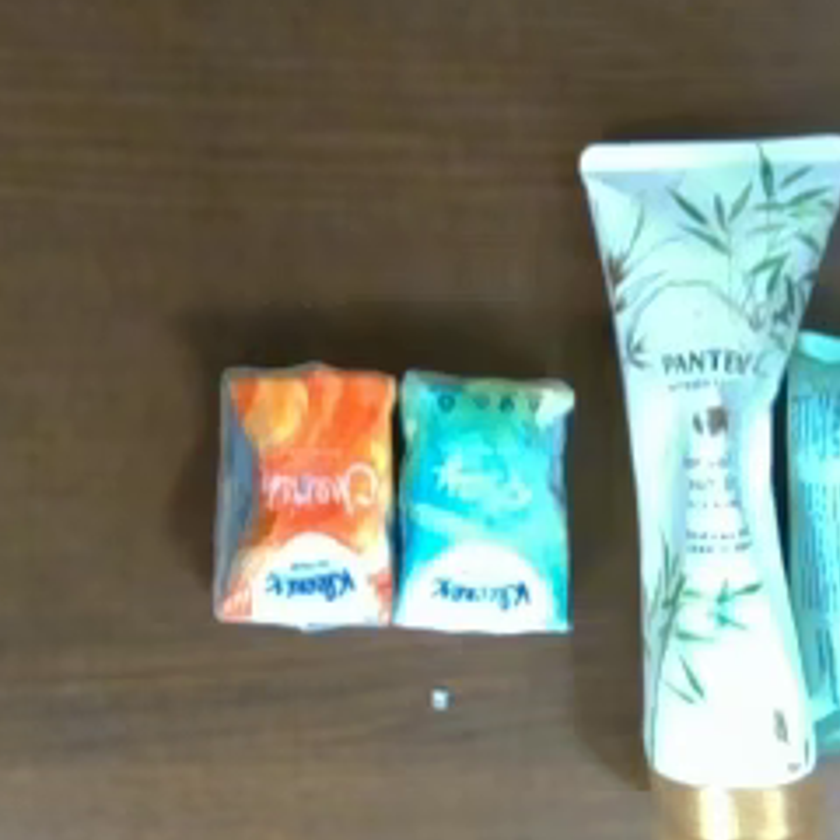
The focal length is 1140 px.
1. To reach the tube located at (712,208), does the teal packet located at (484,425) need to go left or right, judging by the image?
right
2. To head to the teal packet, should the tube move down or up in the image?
down
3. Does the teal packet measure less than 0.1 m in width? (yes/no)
yes
